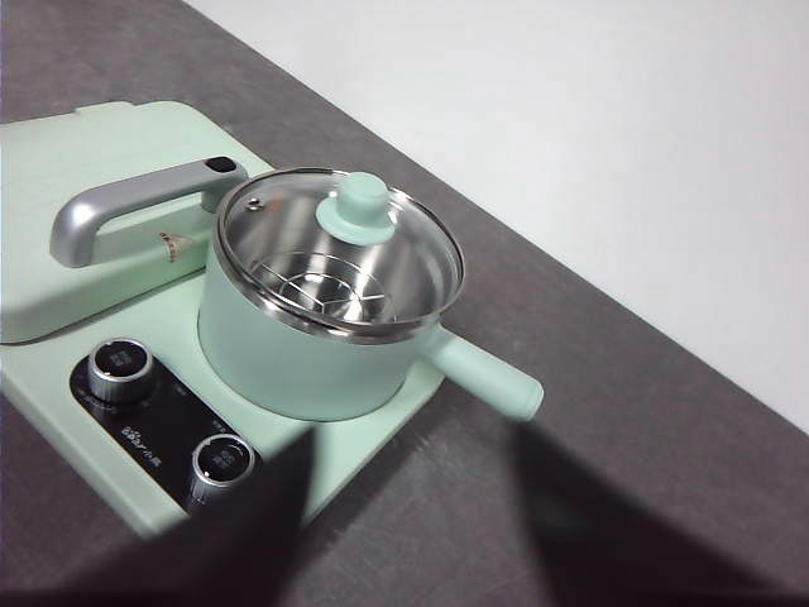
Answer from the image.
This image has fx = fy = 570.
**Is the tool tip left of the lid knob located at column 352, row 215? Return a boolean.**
false

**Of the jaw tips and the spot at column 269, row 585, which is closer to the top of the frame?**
the jaw tips

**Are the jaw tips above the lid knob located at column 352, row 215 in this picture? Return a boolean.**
false

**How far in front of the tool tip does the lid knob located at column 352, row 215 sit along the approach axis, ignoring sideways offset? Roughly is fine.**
9 inches

